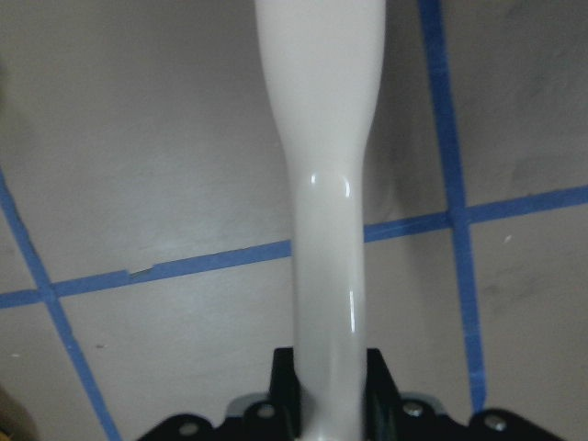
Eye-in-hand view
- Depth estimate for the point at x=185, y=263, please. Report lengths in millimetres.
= 245
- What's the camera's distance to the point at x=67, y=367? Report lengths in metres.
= 0.274
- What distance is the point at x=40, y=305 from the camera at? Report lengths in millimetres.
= 260
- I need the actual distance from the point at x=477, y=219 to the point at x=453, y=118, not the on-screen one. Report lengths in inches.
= 2.2
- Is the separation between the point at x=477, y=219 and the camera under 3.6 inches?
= no
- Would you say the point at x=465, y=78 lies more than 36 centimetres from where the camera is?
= no
